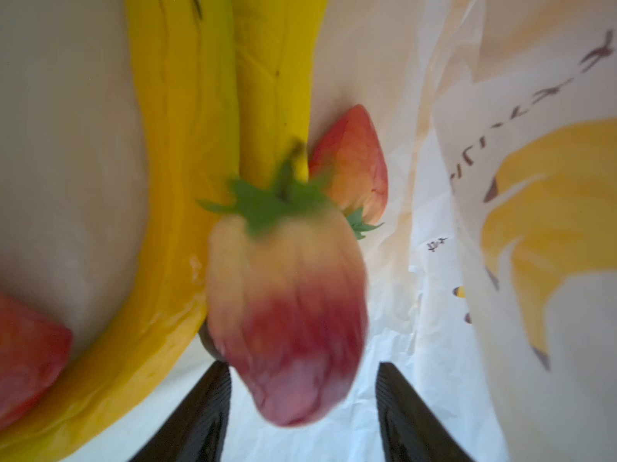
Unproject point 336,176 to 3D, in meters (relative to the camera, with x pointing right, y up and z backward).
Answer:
(0.015, 0.027, -0.138)

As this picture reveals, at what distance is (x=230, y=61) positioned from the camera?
0.247ft

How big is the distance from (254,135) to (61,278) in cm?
8.3

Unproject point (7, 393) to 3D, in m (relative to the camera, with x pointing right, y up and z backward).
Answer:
(-0.080, -0.040, -0.067)

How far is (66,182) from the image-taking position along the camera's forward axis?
0.262 feet

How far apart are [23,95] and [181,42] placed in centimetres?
4.3

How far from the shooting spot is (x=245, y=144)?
0.092m

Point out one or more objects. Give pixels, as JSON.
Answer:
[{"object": "blurred red strawberry", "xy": [288, 320]}]

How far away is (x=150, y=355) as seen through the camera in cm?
9.7

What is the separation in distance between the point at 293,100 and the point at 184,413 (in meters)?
0.097

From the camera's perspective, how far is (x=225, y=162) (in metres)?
0.083

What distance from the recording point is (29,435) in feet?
0.270

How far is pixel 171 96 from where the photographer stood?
72mm

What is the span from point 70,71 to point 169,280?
0.212 ft

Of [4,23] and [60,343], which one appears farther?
[60,343]

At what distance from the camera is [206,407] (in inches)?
2.87

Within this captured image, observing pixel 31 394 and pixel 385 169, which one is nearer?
pixel 31 394
